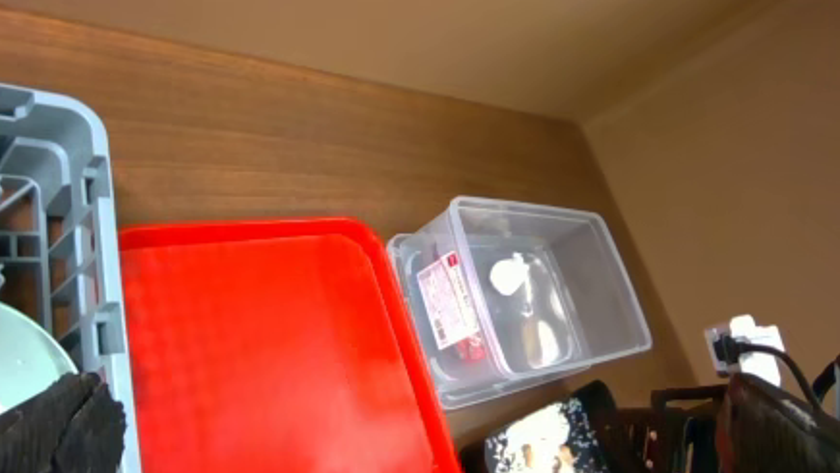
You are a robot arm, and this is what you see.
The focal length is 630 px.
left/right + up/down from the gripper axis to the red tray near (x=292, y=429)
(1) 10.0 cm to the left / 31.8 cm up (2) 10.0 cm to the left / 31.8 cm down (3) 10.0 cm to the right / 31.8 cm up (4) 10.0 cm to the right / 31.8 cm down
2
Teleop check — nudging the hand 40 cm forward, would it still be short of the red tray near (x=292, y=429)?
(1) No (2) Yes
1
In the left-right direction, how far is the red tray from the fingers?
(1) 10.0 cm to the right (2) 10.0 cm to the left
2
